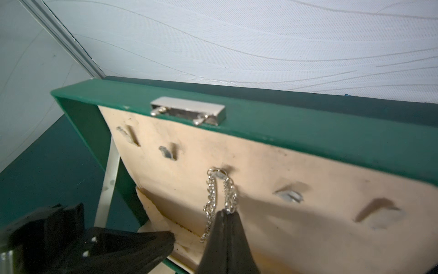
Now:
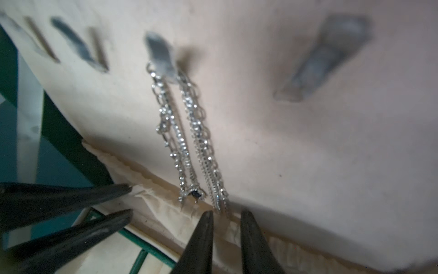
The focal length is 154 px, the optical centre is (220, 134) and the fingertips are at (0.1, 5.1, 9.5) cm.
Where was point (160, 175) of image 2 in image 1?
[189, 225]
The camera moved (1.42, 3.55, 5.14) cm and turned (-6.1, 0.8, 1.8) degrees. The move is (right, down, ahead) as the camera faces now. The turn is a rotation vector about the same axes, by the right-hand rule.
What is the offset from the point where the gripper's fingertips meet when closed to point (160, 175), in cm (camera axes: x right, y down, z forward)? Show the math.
In image 1: (189, 225)
Lens distortion: small
Corrected for the turn = (189, 225) rotated by (6.1, -0.8, -1.8) degrees = (191, 205)
Parallax in x = 191 − 160 = 31 px
Pixels from centre = 191 − 220 = -29 px
Depth = (focal length × move right − pixels from centre × move ahead) / parallax = (154 × 1.42 − (-29) × 5.14) / 31 = (218.68 − (-149.06)) / 31 = 367.74 / 31 = 11.9 cm
Right of the camera ≈ -4.7 cm
Down from the camera ≈ 2.9 cm
From the fingertips = (right, down, depth) − fingertips = (-4.7, 2.9, 11.9) − (0.1, 5.1, 9.5) = (-4.8, -2.2, 2.4) cm
Between the fingers? no
